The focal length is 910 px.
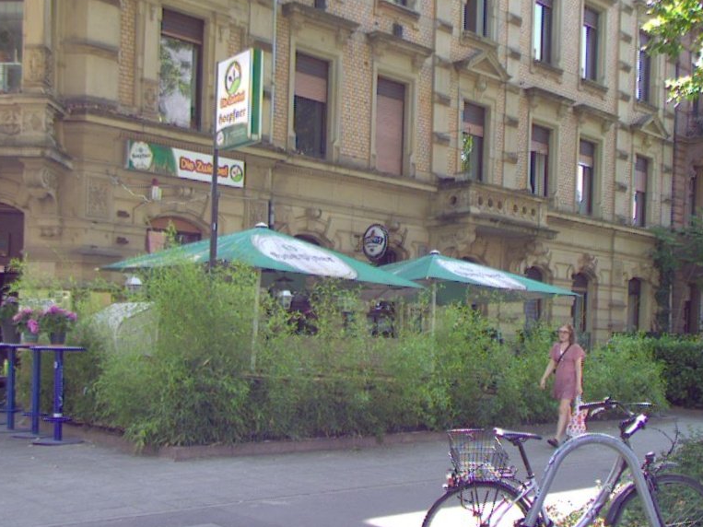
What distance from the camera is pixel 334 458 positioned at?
1070cm

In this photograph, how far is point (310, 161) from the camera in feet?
64.0

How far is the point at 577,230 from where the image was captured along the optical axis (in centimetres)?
2706

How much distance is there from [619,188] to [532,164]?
14.5 ft

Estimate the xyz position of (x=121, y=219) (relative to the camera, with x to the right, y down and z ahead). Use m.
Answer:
(-4.17, -0.77, 16.36)

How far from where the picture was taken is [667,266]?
29.8m

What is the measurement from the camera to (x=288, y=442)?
445 inches

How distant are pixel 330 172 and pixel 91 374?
349 inches

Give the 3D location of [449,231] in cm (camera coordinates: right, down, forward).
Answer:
(229, -72, 2226)

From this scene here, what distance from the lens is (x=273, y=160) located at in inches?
739

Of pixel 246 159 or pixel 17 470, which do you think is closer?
pixel 17 470

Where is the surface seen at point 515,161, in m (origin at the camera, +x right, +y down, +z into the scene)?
(4.29, -2.54, 24.89)

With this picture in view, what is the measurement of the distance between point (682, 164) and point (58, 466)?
1033 inches

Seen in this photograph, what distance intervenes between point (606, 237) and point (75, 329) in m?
19.5

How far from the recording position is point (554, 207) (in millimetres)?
25753

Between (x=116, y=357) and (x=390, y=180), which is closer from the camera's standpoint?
(x=116, y=357)

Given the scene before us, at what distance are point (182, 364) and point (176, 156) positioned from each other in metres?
7.18

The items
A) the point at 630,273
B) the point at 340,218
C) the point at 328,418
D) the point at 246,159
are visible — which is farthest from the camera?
the point at 630,273

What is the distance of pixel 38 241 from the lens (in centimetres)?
1577

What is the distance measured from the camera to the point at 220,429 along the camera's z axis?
425 inches

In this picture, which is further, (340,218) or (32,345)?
(340,218)

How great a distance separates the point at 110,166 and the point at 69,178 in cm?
76

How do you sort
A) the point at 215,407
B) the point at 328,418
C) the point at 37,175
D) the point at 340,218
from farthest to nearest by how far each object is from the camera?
the point at 340,218 > the point at 37,175 > the point at 328,418 > the point at 215,407
